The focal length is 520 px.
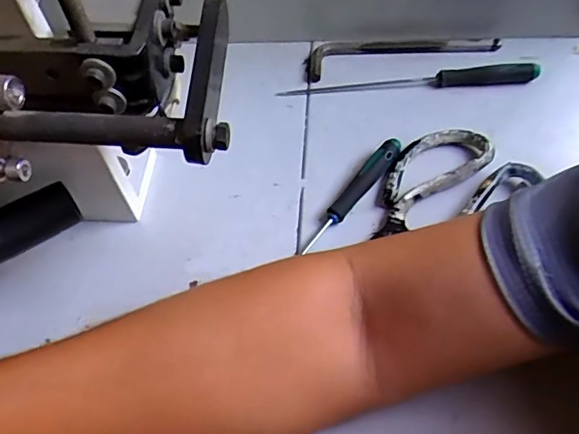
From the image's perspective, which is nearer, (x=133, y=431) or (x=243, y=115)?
(x=133, y=431)

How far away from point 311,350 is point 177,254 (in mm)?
162

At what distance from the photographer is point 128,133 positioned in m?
0.264

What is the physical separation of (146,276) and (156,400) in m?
0.151

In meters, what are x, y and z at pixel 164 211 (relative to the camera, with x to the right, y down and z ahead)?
(-0.101, -0.005, 0.424)

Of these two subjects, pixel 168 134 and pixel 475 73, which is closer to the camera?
pixel 168 134

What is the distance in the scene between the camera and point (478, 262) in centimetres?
25.7

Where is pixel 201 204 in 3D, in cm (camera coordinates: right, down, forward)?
(-7.1, -1.0, 42.4)

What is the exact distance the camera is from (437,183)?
0.398 metres

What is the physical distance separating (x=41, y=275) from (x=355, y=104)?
0.965ft

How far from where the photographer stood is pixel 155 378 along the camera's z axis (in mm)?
249

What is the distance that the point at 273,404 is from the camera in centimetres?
26.6

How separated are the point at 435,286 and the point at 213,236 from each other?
195mm

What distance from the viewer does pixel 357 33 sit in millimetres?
500

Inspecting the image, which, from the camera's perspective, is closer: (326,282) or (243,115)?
(326,282)

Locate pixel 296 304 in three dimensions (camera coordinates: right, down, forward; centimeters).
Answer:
(0.4, 4.6, 27.7)

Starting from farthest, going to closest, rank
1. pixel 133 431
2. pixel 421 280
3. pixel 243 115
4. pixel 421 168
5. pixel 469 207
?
pixel 243 115, pixel 421 168, pixel 469 207, pixel 421 280, pixel 133 431

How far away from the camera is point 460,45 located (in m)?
0.475

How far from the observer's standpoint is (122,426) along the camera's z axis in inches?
9.54

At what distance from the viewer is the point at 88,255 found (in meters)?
0.384

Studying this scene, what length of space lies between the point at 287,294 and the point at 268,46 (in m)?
0.324

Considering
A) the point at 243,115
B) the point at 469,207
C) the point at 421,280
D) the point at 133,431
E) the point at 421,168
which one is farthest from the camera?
the point at 243,115

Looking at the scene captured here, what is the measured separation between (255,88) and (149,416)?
1.079 ft
